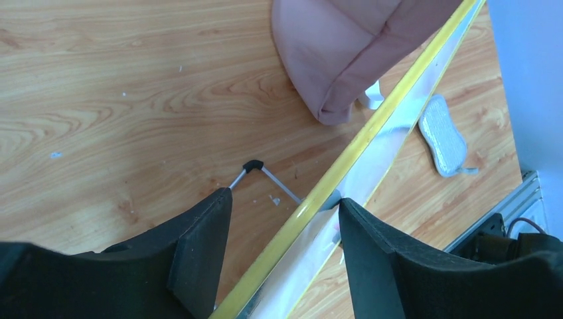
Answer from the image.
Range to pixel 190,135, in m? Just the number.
0.319
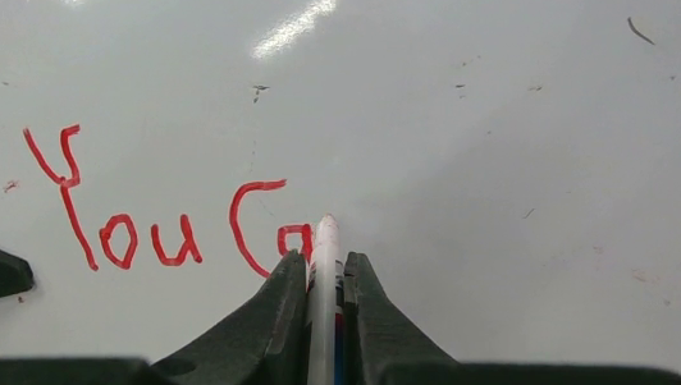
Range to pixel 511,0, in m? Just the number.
0.185
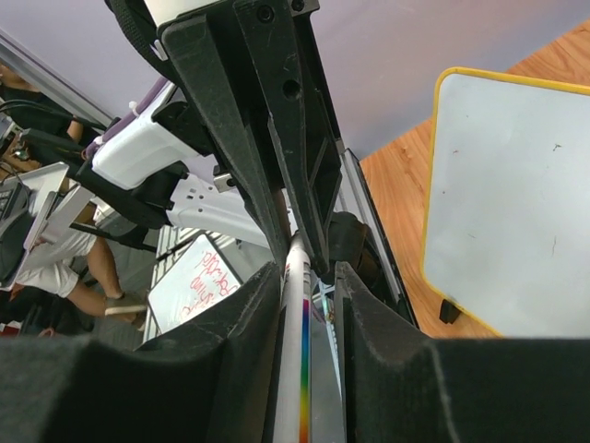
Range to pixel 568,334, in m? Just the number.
0.352
